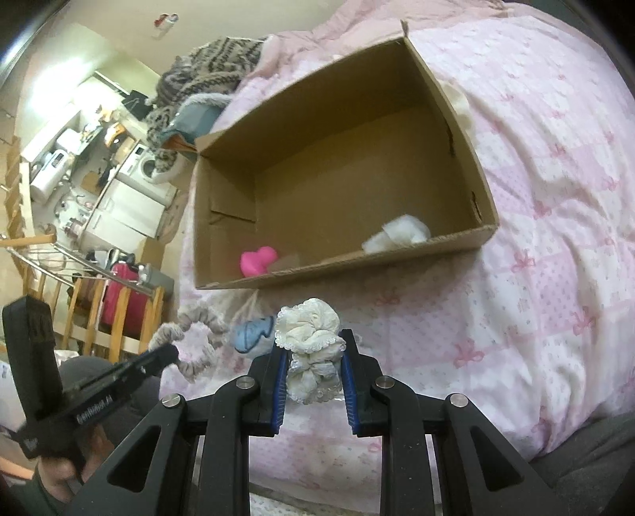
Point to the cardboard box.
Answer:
(397,260)

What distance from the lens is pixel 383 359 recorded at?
7.67 inches

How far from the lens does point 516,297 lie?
0.456 feet

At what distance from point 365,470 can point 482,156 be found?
0.34m

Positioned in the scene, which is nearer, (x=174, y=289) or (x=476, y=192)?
(x=476, y=192)

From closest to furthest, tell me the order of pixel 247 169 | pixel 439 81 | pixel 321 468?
1. pixel 321 468
2. pixel 439 81
3. pixel 247 169

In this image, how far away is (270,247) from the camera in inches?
12.74

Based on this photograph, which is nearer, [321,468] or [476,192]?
[476,192]

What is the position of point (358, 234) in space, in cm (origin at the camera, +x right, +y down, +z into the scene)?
(4.5, -4.3, 25.3)

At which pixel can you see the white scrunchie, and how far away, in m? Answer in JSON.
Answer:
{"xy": [312, 337], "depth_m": 0.107}

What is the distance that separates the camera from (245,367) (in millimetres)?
282

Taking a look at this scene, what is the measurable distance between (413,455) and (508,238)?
8.15 inches

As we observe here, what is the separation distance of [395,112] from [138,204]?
289.5cm

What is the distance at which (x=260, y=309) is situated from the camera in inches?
11.93

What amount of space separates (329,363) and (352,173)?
22.6 cm

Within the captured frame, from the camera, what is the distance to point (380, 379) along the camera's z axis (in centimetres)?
7.8

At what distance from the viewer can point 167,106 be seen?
0.69m

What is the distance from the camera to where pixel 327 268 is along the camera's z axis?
182 millimetres

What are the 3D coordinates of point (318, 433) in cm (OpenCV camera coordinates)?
(0.2, 14.1, 18.6)

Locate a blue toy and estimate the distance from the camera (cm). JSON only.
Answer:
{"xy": [250, 335], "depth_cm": 22.8}
